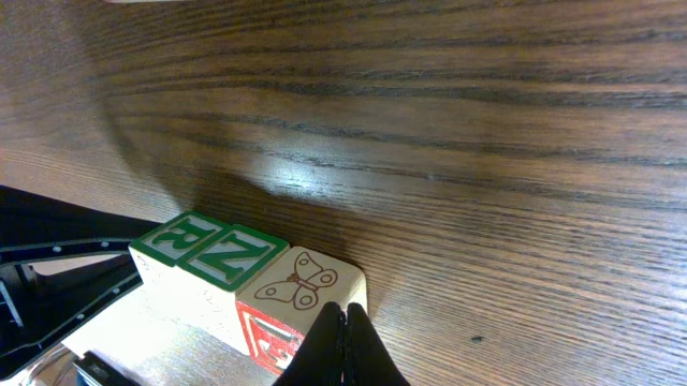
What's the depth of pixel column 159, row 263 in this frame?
4.9 inches.
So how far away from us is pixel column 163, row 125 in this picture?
5.5 inches.
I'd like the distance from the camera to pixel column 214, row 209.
5.8 inches.
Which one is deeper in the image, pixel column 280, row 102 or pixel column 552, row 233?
Pixel column 280, row 102.
